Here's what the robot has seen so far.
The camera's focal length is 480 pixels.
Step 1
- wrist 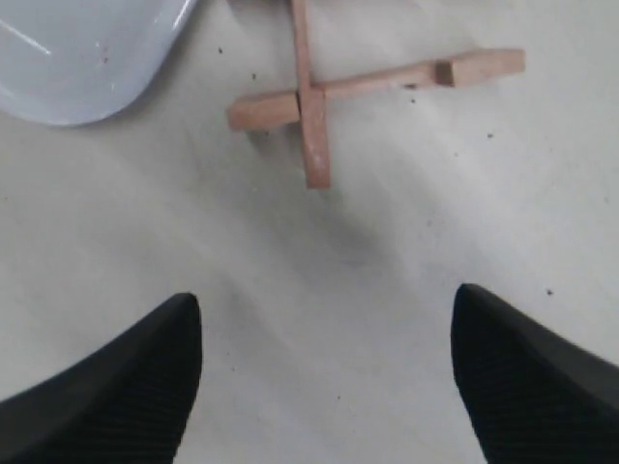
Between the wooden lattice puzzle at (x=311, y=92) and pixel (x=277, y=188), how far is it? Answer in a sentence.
The distance is about 3.7 cm.
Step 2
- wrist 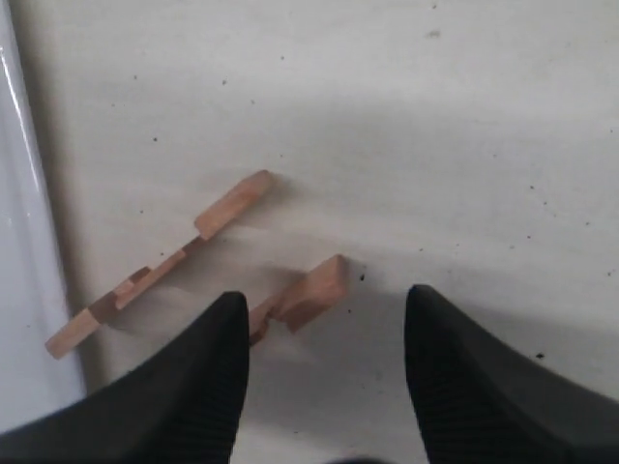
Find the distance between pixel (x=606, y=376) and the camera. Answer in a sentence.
I'd say 14.5 cm.
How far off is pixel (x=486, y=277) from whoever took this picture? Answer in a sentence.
I'd estimate 14.4 cm.
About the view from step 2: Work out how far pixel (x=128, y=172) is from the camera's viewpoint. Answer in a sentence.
Pixel (x=128, y=172) sits about 15.0 cm away.
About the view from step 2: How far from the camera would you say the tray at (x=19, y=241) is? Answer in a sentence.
The depth is 15.6 cm.
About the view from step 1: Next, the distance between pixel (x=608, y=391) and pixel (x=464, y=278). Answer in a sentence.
My estimate is 9.3 cm.
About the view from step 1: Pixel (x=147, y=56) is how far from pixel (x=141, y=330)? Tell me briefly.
Best guess: 7.7 cm.
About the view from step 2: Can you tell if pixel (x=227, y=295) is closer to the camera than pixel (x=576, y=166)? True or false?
True
